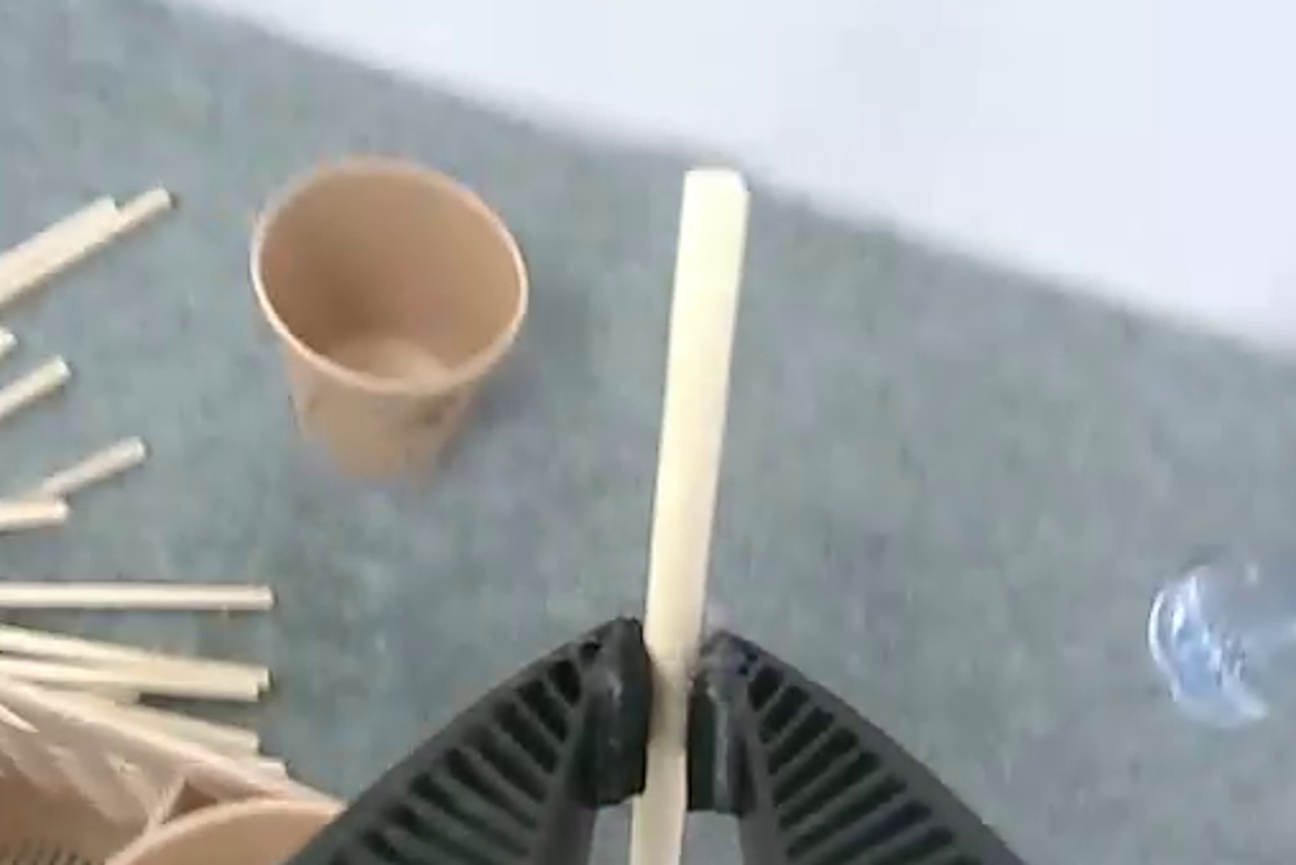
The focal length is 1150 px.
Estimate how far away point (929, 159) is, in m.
0.501
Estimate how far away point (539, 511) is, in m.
0.411
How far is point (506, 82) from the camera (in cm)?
48.5
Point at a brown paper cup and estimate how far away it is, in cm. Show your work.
Location: (389, 274)
Edges: (299, 417), (450, 180)
Span in the image = sqrt((450 - 299)^2 + (417 - 180)^2) = 281 px
True span ≈ 8.8 cm
Depth = focal length * true span / span in the image = 1150 * 8.8 / 281 = 36.0 cm
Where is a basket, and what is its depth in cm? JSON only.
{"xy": [8, 820], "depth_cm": 31.9}
